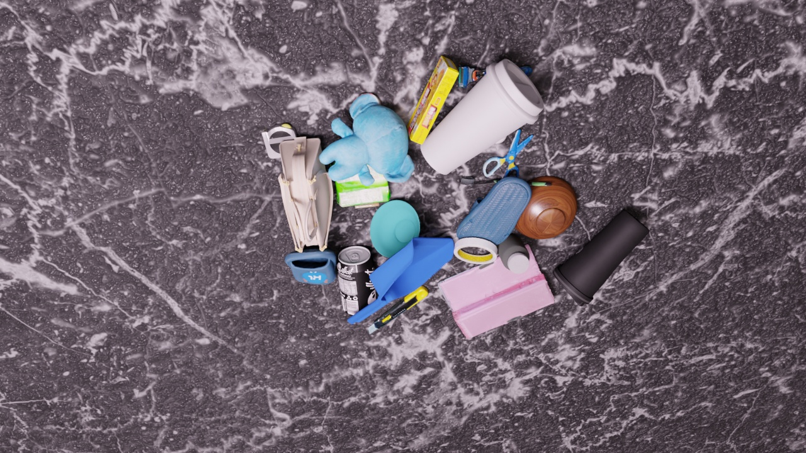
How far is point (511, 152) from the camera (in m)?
1.17
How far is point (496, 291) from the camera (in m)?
1.32
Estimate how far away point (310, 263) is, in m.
1.18
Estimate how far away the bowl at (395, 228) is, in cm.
121.9
